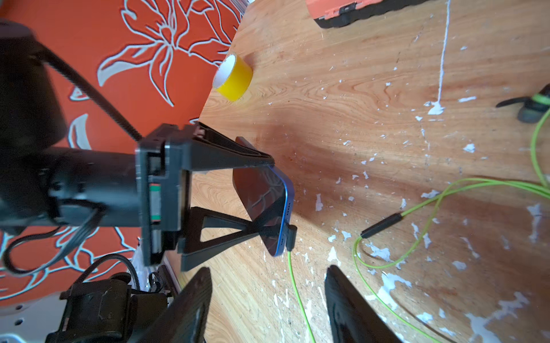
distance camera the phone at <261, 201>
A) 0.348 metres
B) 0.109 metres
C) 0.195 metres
C
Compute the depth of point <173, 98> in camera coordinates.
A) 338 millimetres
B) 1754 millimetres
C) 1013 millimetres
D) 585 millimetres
D
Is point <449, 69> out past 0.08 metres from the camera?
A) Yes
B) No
A
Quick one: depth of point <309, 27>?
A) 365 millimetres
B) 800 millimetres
A
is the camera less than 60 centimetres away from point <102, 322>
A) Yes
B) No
A
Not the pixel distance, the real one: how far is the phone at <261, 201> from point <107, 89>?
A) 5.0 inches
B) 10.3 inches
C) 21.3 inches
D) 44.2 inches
C
